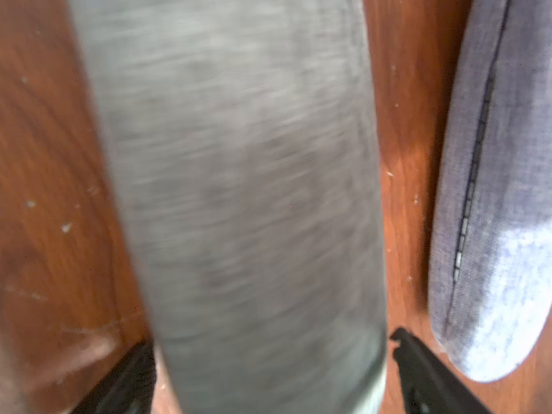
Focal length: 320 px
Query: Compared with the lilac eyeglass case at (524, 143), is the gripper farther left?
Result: Yes.
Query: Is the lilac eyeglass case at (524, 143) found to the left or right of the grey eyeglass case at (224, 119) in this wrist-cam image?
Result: Right.
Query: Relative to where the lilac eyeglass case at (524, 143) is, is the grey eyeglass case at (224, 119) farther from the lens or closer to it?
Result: Closer.
